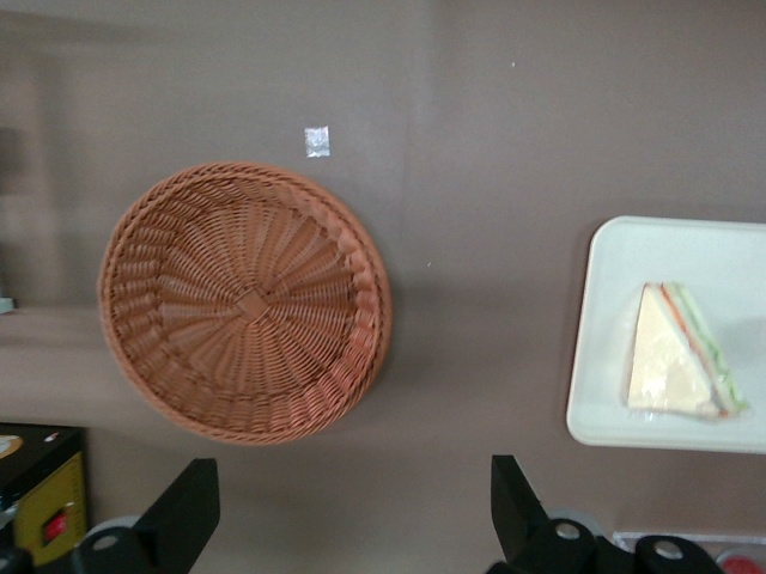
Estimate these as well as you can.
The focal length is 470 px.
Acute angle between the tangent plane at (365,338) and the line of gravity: 29 deg
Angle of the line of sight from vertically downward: 11 deg
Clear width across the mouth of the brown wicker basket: 27 cm
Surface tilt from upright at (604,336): 89 deg
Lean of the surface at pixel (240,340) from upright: 88 deg
